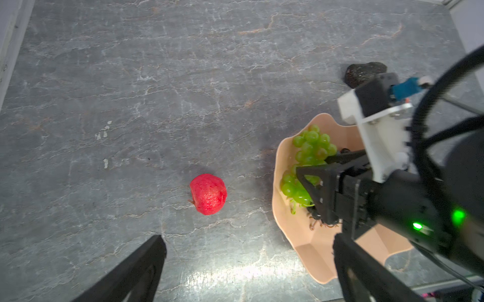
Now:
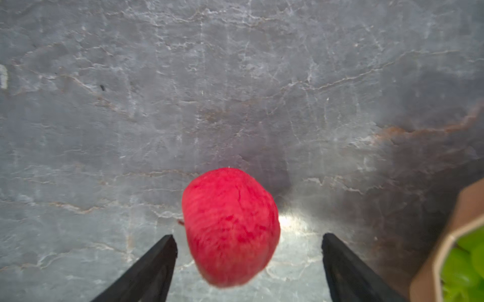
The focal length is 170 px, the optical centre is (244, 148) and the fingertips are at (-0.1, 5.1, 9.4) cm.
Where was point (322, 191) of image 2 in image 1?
[246, 180]
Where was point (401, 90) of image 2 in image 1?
[264, 136]
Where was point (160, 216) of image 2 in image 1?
[177, 209]
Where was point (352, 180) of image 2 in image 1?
[257, 173]
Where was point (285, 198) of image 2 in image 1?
[231, 187]
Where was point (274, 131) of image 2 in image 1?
[220, 160]
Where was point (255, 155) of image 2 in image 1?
[215, 171]
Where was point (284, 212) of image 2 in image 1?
[232, 193]
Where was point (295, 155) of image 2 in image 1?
[231, 168]
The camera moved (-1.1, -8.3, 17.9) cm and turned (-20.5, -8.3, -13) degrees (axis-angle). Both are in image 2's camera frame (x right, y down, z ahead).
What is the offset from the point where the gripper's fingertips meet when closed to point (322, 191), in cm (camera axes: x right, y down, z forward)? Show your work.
Same point in image 1: (246, 180)
Lens distortion: small
Without the rotation = (246, 180) rotated by (20.5, 8.3, 13) degrees = (270, 121)
Shift in y = 121 - 191 = -70 px
Pixels from centre = 121 - 148 = -27 px
Depth = (focal length * move down - pixels from centre * move ahead) / shift = (170 * (-8.3) - (-27) * 17.9) / (-70) = (-1411 - (-483.3)) / (-70) = -927.7 / (-70) = 13.3 cm
Right of the camera: about 6.0 cm
Down from the camera: about 3.1 cm
From the fingertips = (right, down, depth) - fingertips = (6.0, 3.1, 13.3) - (-0.1, 5.1, 9.4) = (6.1, -2.0, 3.9) cm
Between the fingers? no
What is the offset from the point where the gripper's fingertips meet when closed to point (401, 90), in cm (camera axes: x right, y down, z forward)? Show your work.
Same point in image 1: (264, 136)
Lens distortion: small
Without the rotation = (264, 136) rotated by (20.5, 8.3, 13) degrees = (303, 78)
Shift in x = 303 - 401 = -98 px
Pixels from centre = 303 - 244 = 59 px
Depth = (focal length * move right - pixels from centre * move ahead) / shift = (170 * (-1.1) - 59 * 17.9) / (-98) = (-187 - 1056.1) / (-98) = -1243.1 / (-98) = 12.7 cm
Right of the camera: about 11.8 cm
Down from the camera: about -4.1 cm
From the fingertips = (right, down, depth) - fingertips = (11.8, -4.1, 12.7) - (-0.1, 5.1, 9.4) = (11.9, -9.2, 3.3) cm
Between the fingers? no
